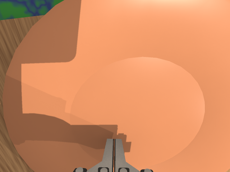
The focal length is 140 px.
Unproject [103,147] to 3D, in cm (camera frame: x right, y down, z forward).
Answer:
(-1.1, 5.7, 12.6)

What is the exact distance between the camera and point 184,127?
12.0 cm

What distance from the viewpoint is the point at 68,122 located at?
11.3cm

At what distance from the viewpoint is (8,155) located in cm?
13.1

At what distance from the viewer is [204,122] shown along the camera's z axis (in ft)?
0.388

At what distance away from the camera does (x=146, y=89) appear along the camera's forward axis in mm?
104

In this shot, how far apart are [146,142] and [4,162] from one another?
0.140 metres

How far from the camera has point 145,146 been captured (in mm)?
128

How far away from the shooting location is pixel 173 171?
0.447 ft

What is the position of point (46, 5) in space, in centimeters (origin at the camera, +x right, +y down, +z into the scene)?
(-4.3, -5.0, 8.5)

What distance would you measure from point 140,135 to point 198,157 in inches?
2.42

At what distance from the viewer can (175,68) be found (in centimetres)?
9.8

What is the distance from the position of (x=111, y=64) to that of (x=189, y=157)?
118mm

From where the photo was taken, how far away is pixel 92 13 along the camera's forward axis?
74 millimetres

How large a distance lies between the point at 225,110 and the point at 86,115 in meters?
0.111

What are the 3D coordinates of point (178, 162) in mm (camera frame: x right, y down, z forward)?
(63, 75, 134)

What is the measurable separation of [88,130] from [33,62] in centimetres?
6.9
